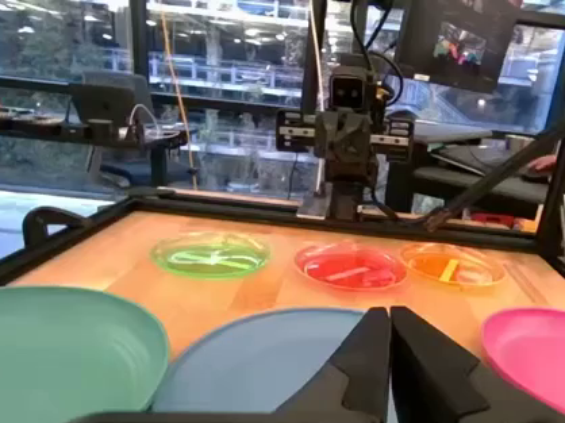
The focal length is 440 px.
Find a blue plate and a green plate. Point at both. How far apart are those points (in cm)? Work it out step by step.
Blue plate: at (246, 366), depth ≈ 37.5 cm
Green plate: at (200, 256), depth ≈ 60.0 cm
Difference across the image ≈ 14.5 cm
Depth difference = 60.0 - 37.5 = 22.5 cm
Straight-line distance = sqrt(difference across the image^2 + depth difference^2) = sqrt(14.5^2 + 22.5^2) = 26.8 cm
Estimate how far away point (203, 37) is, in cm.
304.5
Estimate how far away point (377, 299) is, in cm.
54.7
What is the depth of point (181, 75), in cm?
311.8
